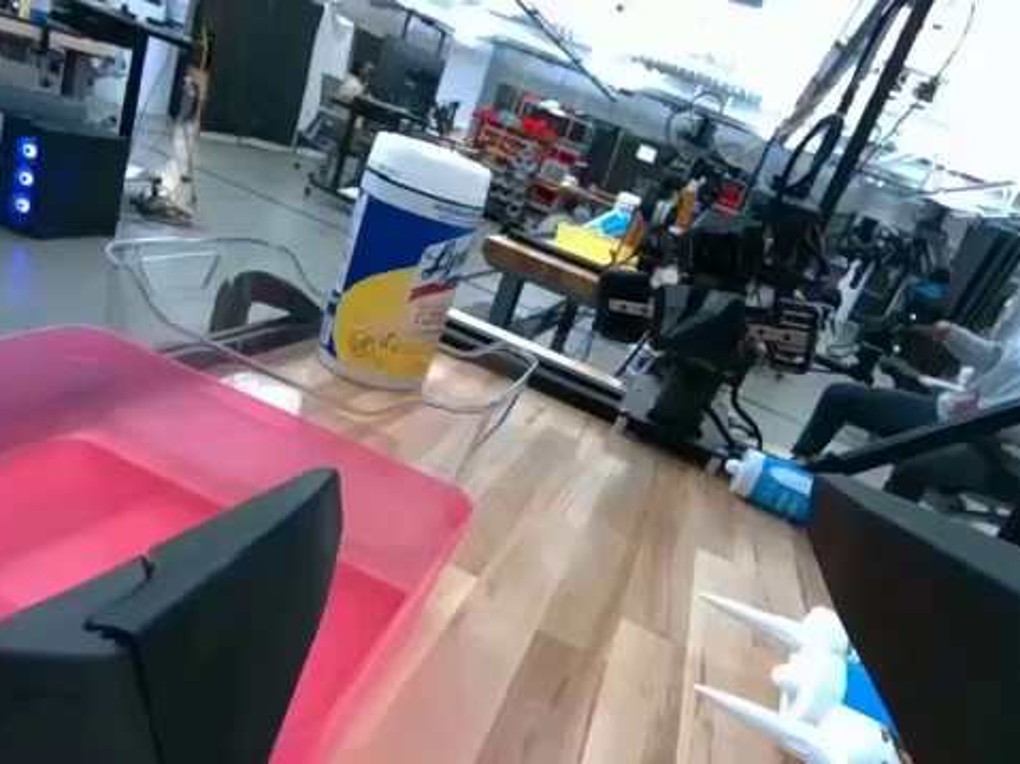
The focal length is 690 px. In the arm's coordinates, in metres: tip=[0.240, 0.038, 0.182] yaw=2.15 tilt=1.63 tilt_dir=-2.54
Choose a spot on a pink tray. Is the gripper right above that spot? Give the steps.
Pink tray: pixel (47, 447)
Spot straight below the gripper: below the picture
Error right in the picture ≈ -0.239 m
Error up in the picture ≈ 0.264 m
Picture right, in the arm's axes = (cos(yaw), sin(yaw)) = (cos(2.15), sin(2.15)) = (-0.547, 0.837)
Picture up, in the arm's axes = (-sin(yaw), cos(yaw)) = (-0.837, -0.547)
Move = error right × picture right + error up × picture up = -0.239 × (-0.547, 0.837) + 0.264 × (-0.837, -0.547) = (-0.090, -0.344) m
Goal = tip + move = (0.240, 0.038) + (-0.090, -0.344) = (0.150, -0.306) m
Distance to move = √((-0.090)² + (-0.344)²) = 0.356 m
Lined up (within 0.02 m)? 0.356 ≥ 0.02, so no
